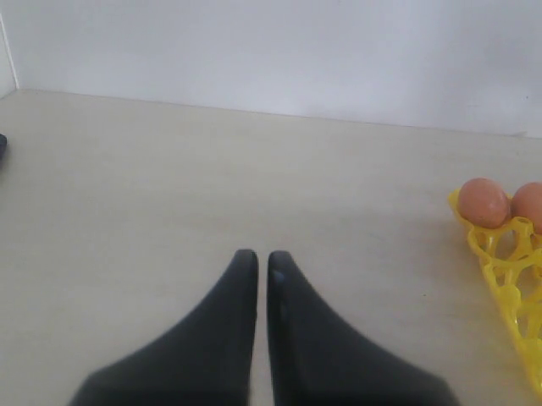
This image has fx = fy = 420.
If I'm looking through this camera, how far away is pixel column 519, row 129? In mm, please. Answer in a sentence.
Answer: In this image, the depth of pixel column 519, row 129 is roughly 652 mm.
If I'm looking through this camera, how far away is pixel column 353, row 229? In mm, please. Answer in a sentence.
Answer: In this image, the depth of pixel column 353, row 229 is roughly 437 mm.
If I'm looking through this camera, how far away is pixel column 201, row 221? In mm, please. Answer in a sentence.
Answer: In this image, the depth of pixel column 201, row 221 is roughly 439 mm.
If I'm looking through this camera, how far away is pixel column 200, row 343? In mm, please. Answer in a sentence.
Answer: In this image, the depth of pixel column 200, row 343 is roughly 69 mm.
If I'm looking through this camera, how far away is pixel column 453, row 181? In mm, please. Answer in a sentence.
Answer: In this image, the depth of pixel column 453, row 181 is roughly 532 mm.
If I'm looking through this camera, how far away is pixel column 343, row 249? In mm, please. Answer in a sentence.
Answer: In this image, the depth of pixel column 343, row 249 is roughly 412 mm.
